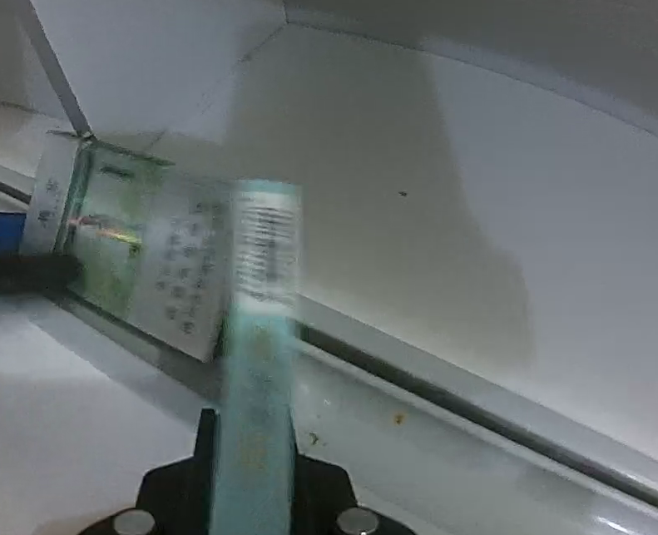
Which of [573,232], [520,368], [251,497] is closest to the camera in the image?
[251,497]

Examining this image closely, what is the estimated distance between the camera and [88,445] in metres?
0.131

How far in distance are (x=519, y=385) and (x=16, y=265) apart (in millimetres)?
164

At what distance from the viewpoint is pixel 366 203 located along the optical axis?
0.576 feet

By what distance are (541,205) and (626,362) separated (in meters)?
0.063

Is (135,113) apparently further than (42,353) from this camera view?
Yes

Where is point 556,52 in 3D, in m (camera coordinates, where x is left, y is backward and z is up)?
(-0.104, -0.198, 0.096)

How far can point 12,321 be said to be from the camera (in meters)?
0.158

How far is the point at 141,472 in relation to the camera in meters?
0.127

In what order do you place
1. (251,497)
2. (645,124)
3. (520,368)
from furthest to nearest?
(645,124) → (520,368) → (251,497)

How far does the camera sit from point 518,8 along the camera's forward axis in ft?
0.630

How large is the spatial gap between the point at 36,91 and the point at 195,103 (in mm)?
77

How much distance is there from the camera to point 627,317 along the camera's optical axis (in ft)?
0.476

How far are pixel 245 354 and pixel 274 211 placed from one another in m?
0.036

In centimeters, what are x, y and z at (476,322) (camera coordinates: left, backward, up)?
(-4.4, -14.7, -1.5)

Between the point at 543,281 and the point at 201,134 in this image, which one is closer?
the point at 543,281

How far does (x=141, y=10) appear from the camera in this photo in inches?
6.53

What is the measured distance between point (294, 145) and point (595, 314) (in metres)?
0.125

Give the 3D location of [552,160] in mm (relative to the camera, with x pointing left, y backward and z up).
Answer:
(-89, -185, 42)

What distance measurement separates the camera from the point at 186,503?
8.3cm

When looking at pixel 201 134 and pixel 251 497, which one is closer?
pixel 251 497

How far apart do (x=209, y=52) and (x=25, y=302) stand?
13.2cm

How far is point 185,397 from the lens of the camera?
14.0 centimetres
